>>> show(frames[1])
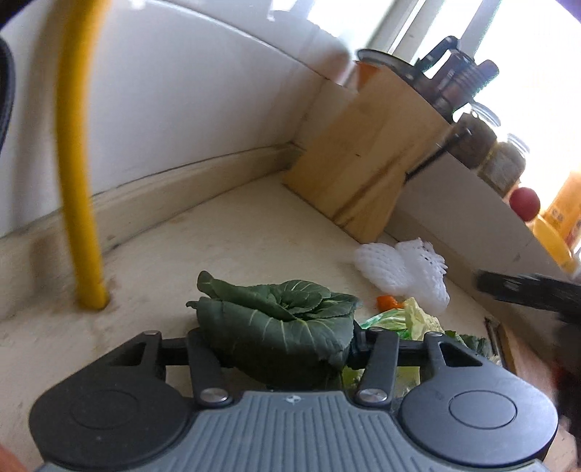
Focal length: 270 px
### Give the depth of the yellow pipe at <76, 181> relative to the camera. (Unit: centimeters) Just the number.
9.3

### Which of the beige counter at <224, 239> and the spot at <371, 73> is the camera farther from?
spot at <371, 73>

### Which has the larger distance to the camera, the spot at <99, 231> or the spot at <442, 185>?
spot at <442, 185>

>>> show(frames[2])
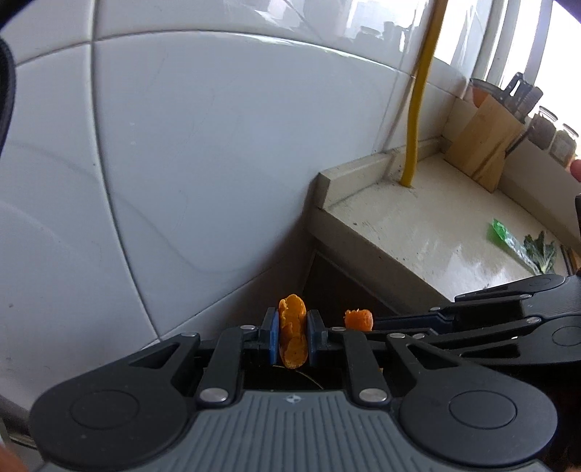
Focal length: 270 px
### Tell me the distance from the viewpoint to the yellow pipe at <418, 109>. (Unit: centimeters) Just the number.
32.4

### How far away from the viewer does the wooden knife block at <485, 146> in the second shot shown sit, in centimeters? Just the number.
47.6

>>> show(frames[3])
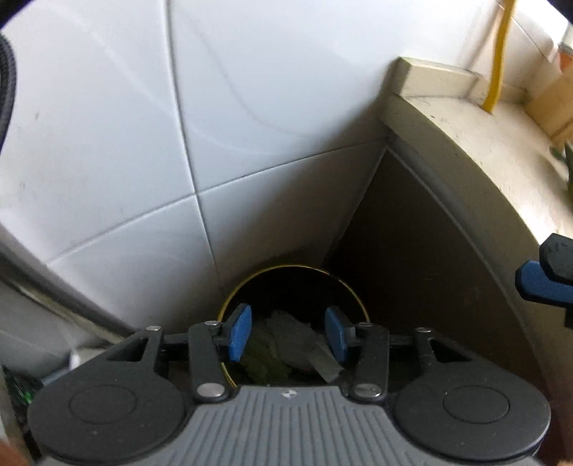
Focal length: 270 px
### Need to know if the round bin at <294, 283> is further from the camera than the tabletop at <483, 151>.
yes

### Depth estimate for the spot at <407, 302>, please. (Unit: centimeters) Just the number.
36.7

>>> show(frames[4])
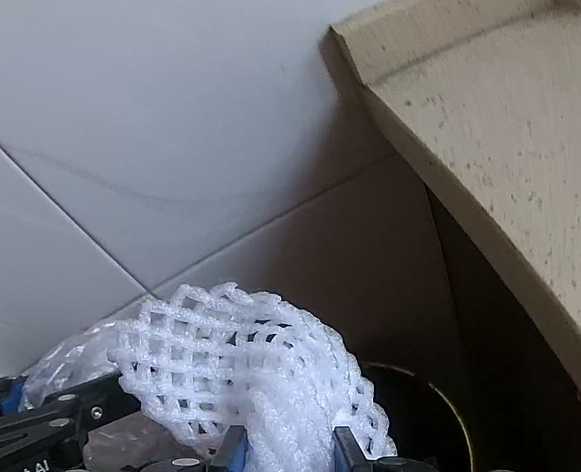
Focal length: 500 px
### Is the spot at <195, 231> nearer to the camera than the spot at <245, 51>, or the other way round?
spot at <245, 51>

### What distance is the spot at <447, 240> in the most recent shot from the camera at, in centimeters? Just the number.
42.3

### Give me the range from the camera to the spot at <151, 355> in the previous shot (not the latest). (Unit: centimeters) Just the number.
7.3

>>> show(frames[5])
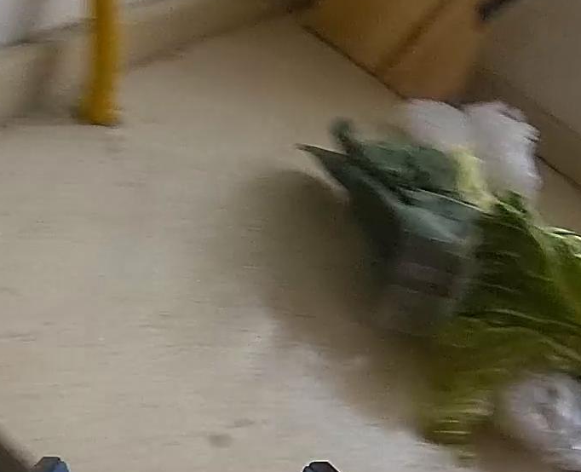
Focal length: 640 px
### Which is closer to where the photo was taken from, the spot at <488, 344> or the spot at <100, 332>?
spot at <100, 332>

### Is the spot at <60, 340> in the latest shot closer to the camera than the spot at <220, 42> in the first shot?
no

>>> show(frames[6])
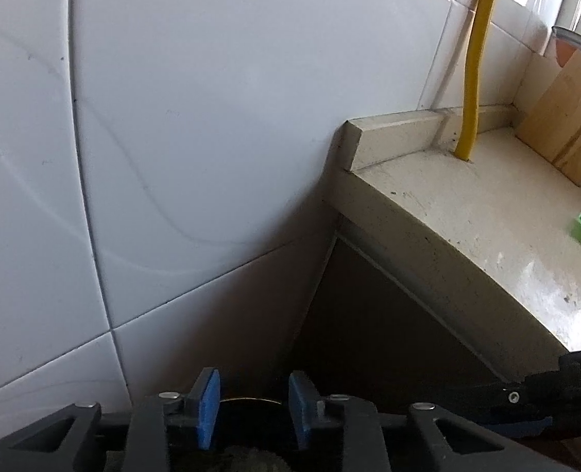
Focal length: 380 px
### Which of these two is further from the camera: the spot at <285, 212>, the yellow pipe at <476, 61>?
yellow pipe at <476, 61>

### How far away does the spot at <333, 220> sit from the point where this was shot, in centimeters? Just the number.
36.7

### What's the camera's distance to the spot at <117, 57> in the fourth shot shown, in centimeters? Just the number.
27.0

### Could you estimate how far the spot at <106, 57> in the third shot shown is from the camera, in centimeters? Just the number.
9.4

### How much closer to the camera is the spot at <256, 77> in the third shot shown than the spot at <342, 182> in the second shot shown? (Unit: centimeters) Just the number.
13.4

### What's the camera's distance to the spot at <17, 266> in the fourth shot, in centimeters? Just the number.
33.5

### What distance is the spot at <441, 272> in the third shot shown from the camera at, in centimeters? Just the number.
29.1

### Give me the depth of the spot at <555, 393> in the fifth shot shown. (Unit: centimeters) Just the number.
29.0

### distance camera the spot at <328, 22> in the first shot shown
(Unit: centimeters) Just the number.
24.8

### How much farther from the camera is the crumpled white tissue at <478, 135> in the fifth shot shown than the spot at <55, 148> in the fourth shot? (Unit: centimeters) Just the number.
18.0

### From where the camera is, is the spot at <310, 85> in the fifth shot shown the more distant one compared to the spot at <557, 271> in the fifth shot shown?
yes

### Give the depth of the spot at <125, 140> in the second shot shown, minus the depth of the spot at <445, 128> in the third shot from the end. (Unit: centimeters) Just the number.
-16.8

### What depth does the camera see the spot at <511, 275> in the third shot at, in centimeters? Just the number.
18.9

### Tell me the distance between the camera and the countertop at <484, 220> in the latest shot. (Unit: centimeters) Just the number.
30.7

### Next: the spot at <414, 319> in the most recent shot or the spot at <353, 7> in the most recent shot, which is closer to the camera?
spot at <353, 7> in the most recent shot

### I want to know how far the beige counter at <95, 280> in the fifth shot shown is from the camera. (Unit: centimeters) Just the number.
26.2

